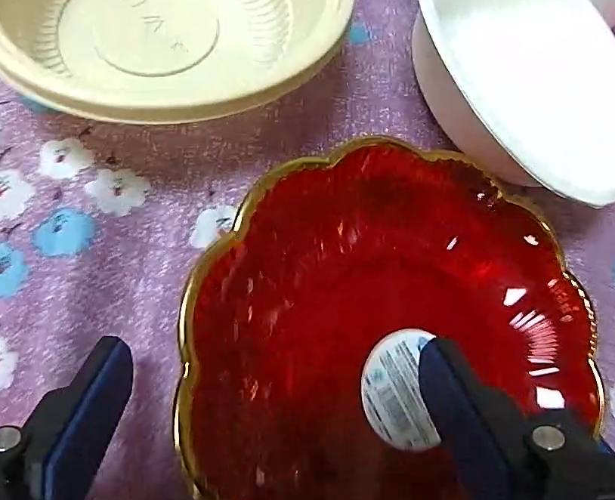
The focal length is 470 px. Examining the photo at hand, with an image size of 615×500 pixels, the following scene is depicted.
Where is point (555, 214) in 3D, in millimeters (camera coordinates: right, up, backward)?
(129, 16, -216)

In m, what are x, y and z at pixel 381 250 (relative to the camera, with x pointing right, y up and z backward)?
(0.027, 0.000, -0.168)

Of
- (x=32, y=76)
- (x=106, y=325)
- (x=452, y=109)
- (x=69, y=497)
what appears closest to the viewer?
(x=69, y=497)

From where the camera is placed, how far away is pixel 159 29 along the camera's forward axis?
17.2cm

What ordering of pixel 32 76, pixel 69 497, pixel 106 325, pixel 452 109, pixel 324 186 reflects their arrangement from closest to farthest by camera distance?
pixel 69 497
pixel 32 76
pixel 106 325
pixel 324 186
pixel 452 109

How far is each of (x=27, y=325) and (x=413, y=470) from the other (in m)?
0.135

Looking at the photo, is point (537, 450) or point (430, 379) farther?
point (430, 379)

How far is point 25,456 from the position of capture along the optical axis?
6.7 cm

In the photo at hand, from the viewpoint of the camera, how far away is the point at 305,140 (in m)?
0.177

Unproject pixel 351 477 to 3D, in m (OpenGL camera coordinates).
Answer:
(0.015, -0.075, -0.139)

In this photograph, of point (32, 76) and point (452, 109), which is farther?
point (452, 109)

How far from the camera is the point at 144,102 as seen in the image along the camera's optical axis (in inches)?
4.52

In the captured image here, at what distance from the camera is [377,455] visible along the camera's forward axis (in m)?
0.145

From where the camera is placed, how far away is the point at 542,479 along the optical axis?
6.7 centimetres

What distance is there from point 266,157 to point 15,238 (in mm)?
93

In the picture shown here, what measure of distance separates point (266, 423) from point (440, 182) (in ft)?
0.344

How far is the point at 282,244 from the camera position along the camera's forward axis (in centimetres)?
14.5

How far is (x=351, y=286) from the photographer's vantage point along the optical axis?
162 mm

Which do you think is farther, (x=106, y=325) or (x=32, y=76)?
(x=106, y=325)

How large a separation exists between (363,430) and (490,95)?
179 millimetres

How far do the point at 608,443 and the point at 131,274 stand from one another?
0.226 m

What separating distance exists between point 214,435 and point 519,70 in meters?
0.238

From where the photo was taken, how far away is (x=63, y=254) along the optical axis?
13.1 centimetres
